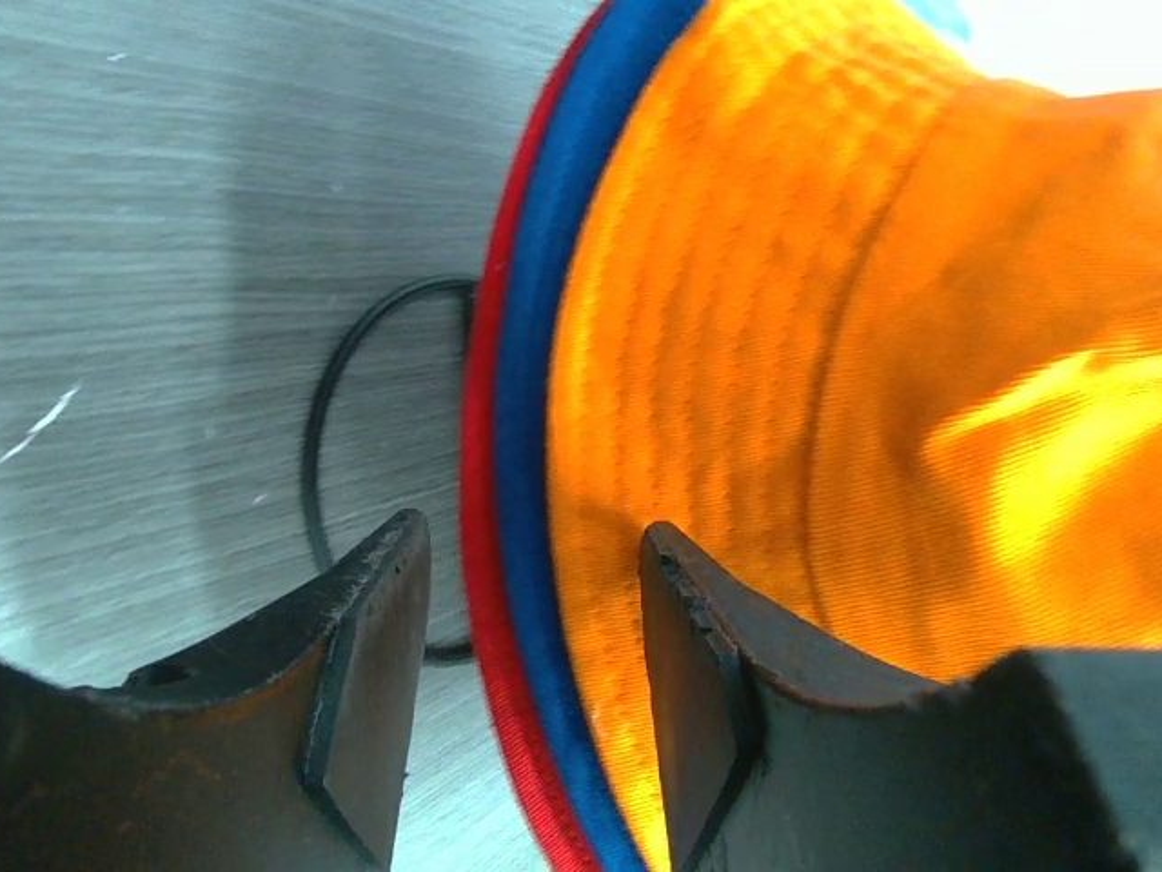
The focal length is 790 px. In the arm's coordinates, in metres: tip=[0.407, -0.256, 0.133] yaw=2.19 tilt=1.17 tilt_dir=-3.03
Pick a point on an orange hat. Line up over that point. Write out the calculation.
Orange hat: pixel (935, 335)
Going straight down, the gripper lands at: (529, 534)
Gap right in the image ≈ 0.021 m
Gap up in the image ≈ 0.033 m
Image right, in the arm's axes = (cos(yaw), sin(yaw)) = (cos(2.19), sin(2.19)) = (-0.580, 0.814)
Image up, in the arm's axes = (-sin(yaw), cos(yaw)) = (-0.814, -0.580)
Move = gap right × image right + gap up × image up = 0.021 × (-0.580, 0.814) + 0.033 × (-0.814, -0.580) = (-0.039, -0.002) m
Target = tip + move = (0.407, -0.256) + (-0.039, -0.002) = (0.368, -0.258) m
Distance to move = √((-0.039)² + (-0.002)²) = 0.039 m
Lined up to begin with (within 0.02 m)? 0.039 ≥ 0.02, so no
